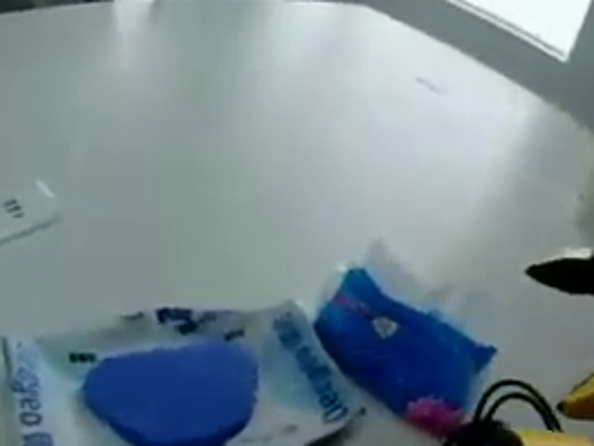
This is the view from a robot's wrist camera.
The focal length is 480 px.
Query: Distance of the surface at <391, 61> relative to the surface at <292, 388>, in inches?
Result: approx. 32.7 inches
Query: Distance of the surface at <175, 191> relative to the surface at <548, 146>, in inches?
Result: approx. 29.8 inches
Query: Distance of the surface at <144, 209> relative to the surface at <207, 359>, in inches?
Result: approx. 6.8 inches
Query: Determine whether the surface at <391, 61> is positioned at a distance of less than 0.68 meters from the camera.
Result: no
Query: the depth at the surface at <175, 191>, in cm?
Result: approx. 44.7 centimeters
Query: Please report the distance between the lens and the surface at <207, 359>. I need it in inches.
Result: approx. 11.8 inches
